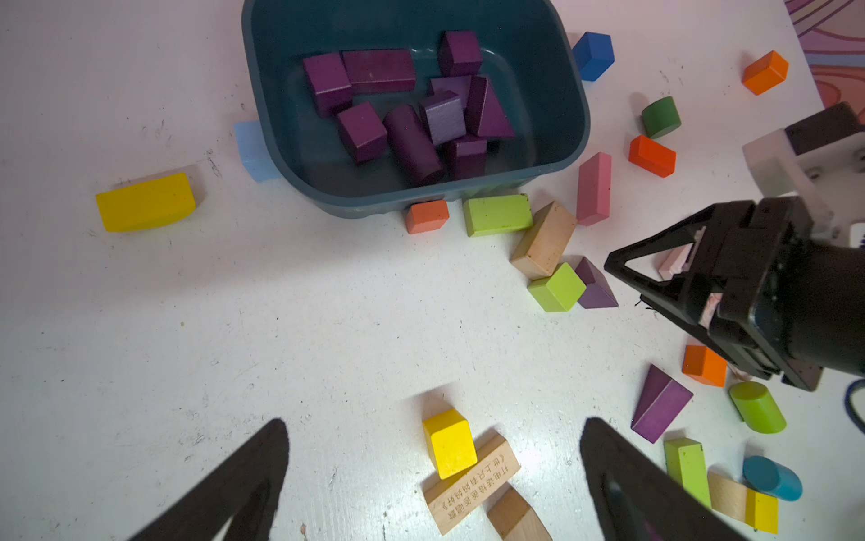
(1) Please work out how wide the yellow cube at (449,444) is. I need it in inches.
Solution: approx. 1.3 in
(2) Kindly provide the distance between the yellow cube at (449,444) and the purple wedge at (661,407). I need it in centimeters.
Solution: approx. 20.9 cm
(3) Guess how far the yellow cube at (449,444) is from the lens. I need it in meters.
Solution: approx. 0.213 m
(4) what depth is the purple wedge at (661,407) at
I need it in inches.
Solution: approx. 11.0 in
